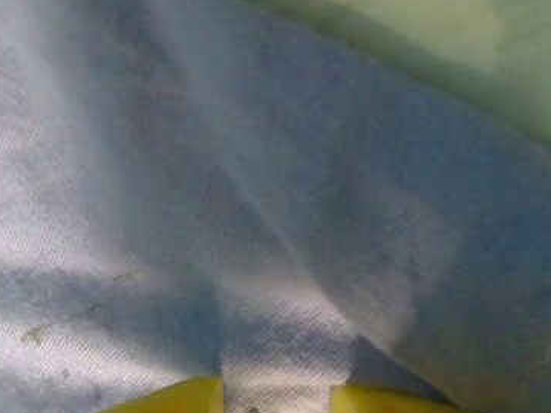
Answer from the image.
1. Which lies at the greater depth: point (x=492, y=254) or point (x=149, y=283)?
Looks like point (x=149, y=283).
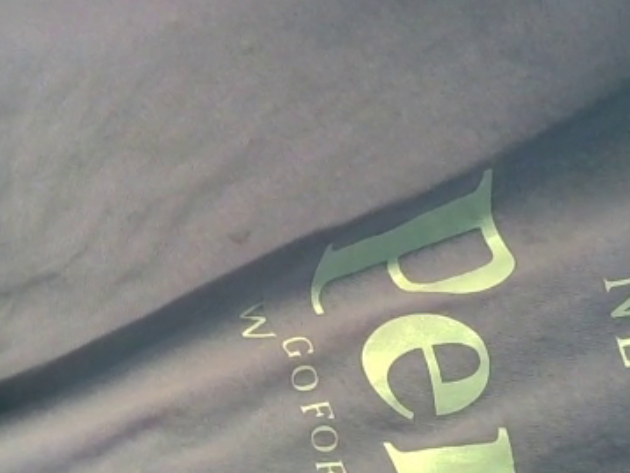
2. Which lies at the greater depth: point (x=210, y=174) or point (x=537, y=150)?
Looks like point (x=210, y=174).
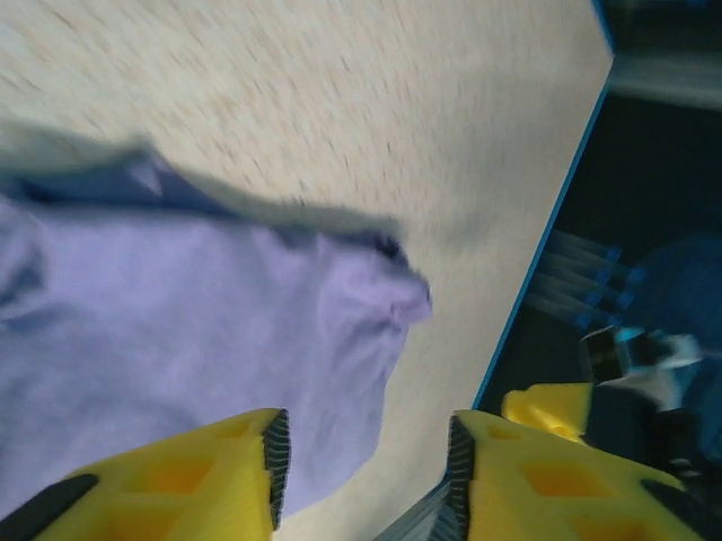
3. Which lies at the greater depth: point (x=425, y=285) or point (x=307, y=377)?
Looks like point (x=425, y=285).
